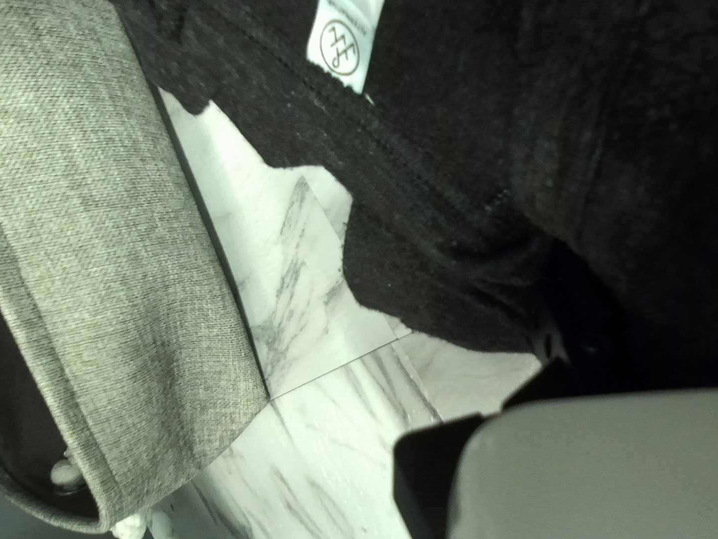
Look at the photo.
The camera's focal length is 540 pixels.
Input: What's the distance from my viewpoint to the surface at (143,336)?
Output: about 11.3 inches
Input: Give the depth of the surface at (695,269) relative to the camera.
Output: about 3.9 inches
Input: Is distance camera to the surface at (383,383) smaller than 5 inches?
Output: no
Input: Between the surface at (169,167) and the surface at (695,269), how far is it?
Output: about 10.7 inches
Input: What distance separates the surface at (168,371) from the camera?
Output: about 12.2 inches
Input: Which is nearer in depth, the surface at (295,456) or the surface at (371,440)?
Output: the surface at (371,440)
